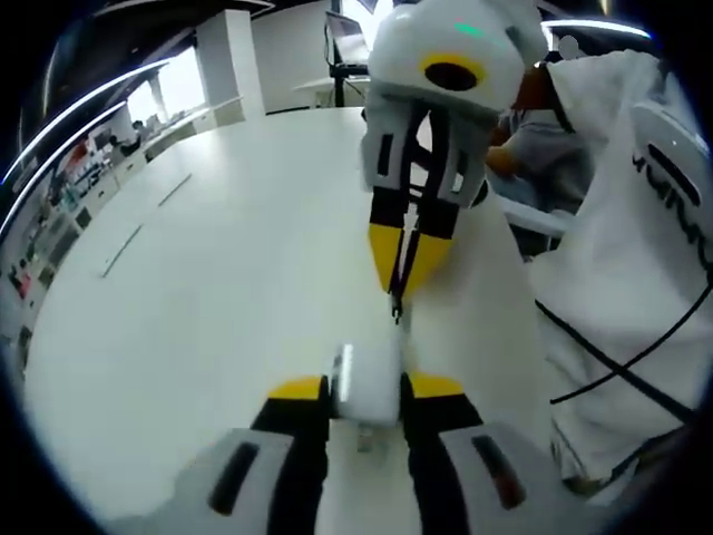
**The broad white table seen at (201, 300) and the spot at pixel (267, 168): which of them is farther from the lens?**
Of the broad white table seen at (201, 300) and the spot at pixel (267, 168), the one sitting further away is the spot at pixel (267, 168).

**Find which of the spot at pixel (265, 95) and the spot at pixel (365, 381) lies farther from the camera.**
Between the spot at pixel (265, 95) and the spot at pixel (365, 381), the more distant from the lens is the spot at pixel (265, 95).

**what depth is the spot at pixel (179, 143) at**
Relative to the camera, the spot at pixel (179, 143) sits at a depth of 28.2 in.

**I'd like to know how much farther the spot at pixel (290, 327) is than the spot at pixel (472, 159) from where the camera is.**
Subtracting the depth of the spot at pixel (472, 159) from that of the spot at pixel (290, 327) gives 1.6 in.

**camera to the spot at pixel (371, 110) distance pls**
From the lens, the spot at pixel (371, 110) is about 4.7 in away.

**Checking: how far is the spot at pixel (371, 110) from the broad white table seen at (201, 300)?**
As the crow flies, the spot at pixel (371, 110) to the broad white table seen at (201, 300) is 8.1 in.

